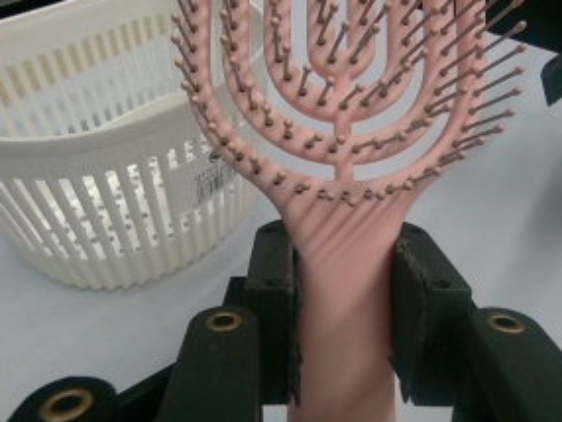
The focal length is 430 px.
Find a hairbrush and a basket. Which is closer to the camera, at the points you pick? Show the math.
Hairbrush: pixel (342, 211), depth ≈ 8.1 cm
Basket: pixel (38, 95), depth ≈ 21.8 cm
Comparison: 8.1 < 21.8
Closer to the camera: hairbrush
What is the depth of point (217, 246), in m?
0.241
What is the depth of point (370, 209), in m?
0.081
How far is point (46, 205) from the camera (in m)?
0.164
